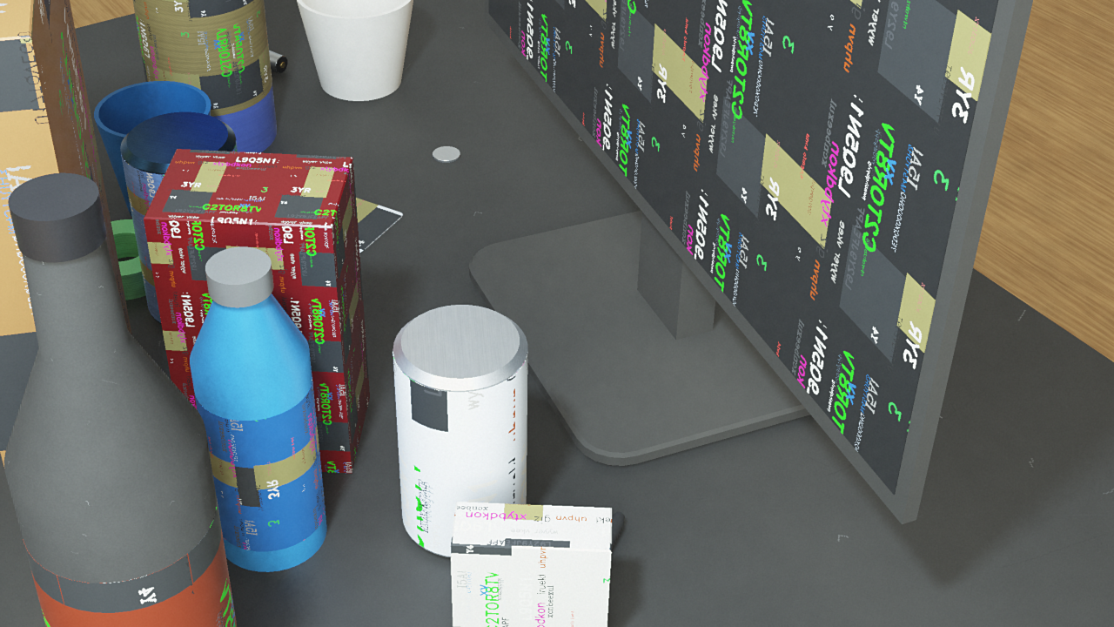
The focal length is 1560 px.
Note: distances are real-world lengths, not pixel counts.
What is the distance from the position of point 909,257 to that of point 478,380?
0.688 ft

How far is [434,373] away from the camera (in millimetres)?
742

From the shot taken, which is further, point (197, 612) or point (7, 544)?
point (7, 544)

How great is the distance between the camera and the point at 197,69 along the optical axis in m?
1.062

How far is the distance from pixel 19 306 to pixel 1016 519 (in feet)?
1.715

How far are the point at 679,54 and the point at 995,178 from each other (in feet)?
5.692

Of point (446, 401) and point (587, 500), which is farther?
point (587, 500)

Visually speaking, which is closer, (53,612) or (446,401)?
(53,612)

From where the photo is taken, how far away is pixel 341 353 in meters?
0.809

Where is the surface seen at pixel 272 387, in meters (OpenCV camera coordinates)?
(-0.134, 0.035, 0.732)

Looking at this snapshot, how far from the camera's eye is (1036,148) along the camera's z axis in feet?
8.265

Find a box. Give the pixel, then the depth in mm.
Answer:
(530, 565), 732 mm

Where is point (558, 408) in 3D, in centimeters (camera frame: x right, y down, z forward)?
(0.1, 5.5, 89.6)

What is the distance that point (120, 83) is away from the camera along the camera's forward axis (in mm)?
1201

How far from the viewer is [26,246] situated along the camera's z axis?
1.741ft

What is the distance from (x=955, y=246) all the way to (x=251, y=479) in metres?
0.354

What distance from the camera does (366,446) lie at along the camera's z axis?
880mm

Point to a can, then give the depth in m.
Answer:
[459, 417], 0.748 m

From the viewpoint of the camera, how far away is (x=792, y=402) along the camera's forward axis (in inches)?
35.50
